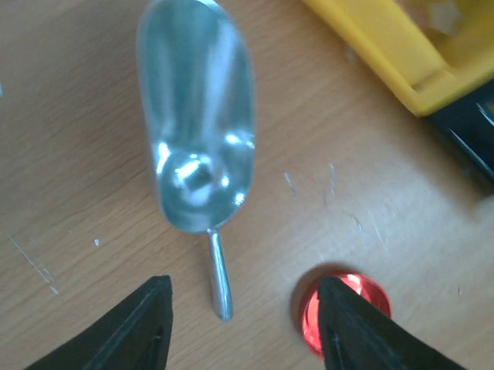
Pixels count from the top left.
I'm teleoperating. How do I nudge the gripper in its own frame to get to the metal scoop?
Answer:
left 2.4 centimetres / up 5.7 centimetres / forward 8.0 centimetres
